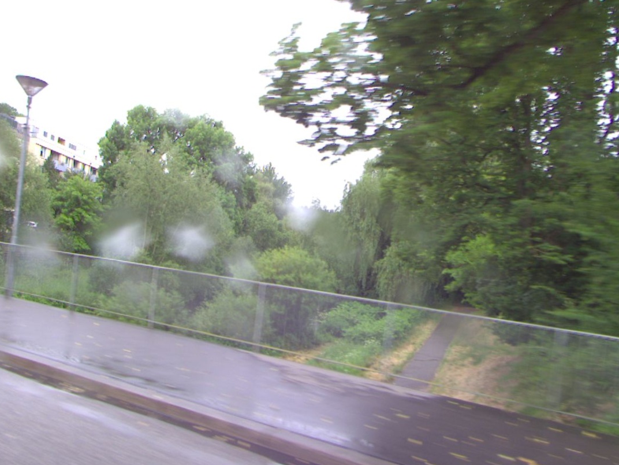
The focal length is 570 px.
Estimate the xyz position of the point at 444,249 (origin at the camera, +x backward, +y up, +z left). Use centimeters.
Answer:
(-2186, -64, -500)

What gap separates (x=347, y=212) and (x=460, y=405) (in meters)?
35.6

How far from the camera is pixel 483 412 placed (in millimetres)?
19403

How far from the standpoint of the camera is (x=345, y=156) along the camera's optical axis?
8983 mm

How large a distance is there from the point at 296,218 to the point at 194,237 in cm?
983

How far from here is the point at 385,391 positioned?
81.9ft

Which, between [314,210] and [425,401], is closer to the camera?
[425,401]

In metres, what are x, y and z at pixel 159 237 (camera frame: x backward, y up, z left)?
(-48.19, -0.46, 13.02)

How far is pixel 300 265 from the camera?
35.2 m

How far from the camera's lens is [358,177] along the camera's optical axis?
178ft

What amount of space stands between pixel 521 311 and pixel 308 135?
53.9 feet

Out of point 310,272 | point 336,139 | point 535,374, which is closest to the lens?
point 336,139

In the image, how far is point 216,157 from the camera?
247 feet

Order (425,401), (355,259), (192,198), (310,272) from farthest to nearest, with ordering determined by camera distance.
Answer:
(355,259), (192,198), (310,272), (425,401)

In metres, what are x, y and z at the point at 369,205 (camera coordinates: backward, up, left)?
(-56.56, 2.45, -5.77)

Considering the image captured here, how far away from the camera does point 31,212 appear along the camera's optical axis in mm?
48913

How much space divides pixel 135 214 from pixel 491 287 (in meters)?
34.5

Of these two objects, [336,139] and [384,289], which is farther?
[384,289]

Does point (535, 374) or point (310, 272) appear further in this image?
point (310, 272)

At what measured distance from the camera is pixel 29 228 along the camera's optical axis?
211 feet

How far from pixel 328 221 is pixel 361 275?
6115mm

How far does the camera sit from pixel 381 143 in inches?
326

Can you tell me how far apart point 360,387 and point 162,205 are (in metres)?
28.8
